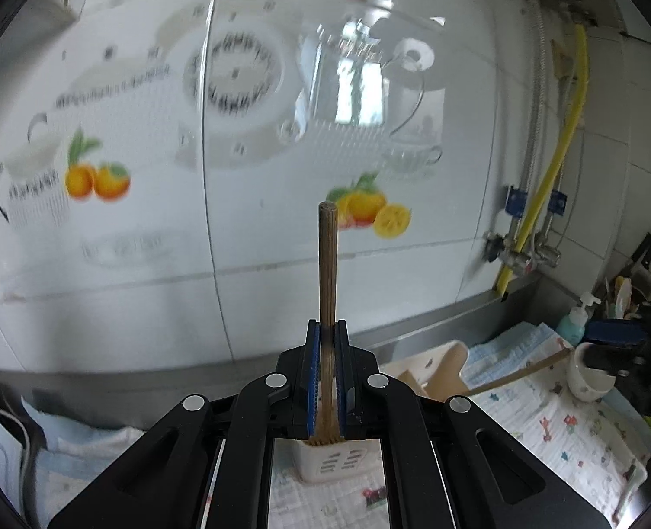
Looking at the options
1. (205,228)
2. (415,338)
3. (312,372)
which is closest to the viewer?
(312,372)

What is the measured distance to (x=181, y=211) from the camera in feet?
0.598

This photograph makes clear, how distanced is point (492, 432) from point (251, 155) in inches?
8.32

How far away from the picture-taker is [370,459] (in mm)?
210

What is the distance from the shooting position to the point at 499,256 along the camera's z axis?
34.7 centimetres

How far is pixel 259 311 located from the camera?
9.90 inches

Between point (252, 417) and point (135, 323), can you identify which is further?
point (135, 323)

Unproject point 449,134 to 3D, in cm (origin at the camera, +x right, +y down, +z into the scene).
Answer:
(13.4, -14.0, 24.2)

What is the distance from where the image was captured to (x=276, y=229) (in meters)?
0.222

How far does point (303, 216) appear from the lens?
22.5 centimetres

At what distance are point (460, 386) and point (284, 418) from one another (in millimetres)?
257

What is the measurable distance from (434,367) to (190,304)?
264 mm

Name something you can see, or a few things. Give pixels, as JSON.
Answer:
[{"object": "wooden chopstick", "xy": [326, 262]}]

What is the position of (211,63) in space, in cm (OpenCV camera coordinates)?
(-8.3, -14.5, 13.9)

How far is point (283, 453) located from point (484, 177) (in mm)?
431

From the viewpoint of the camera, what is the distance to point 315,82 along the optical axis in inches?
6.88

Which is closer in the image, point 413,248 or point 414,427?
point 414,427

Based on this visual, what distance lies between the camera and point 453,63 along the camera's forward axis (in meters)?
0.202
